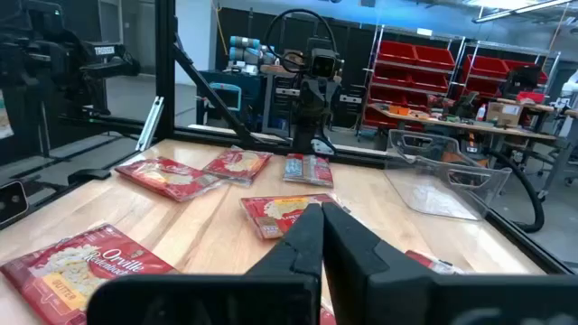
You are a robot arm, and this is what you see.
When adding a border on one side to centre the red packet at pixel column 57, row 275, which side gets the border, left or right?

left

If the gripper swept sideways toward the red packet at pixel column 57, row 275, which of its sides, left or right, would the gripper reach last, as seen from the camera?

left

